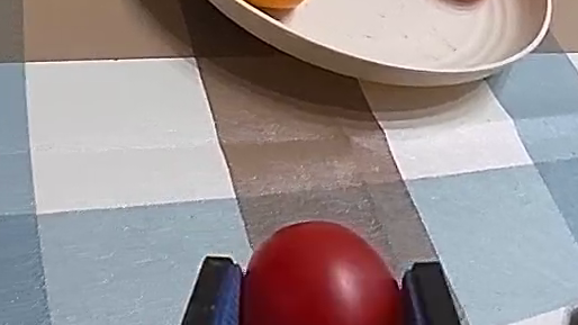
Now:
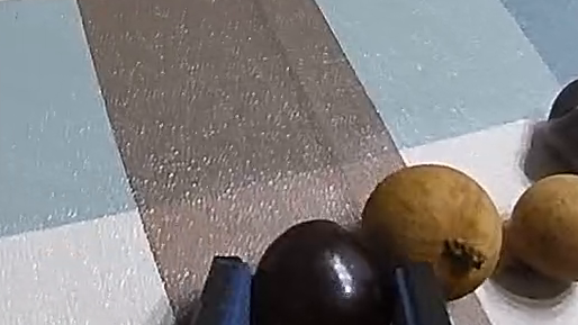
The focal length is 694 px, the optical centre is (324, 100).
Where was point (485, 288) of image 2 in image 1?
out of view
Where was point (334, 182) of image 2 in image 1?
out of view
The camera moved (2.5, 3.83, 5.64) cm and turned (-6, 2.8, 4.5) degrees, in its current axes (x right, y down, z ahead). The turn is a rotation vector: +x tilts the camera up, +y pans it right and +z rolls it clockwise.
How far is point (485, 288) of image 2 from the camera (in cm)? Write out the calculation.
In image 1: out of view, so can't triangulate
Depth by eye ~ 14.9 cm
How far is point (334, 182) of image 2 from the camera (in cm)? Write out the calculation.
In image 1: out of view, so can't triangulate
Depth by eye ~ 15.4 cm
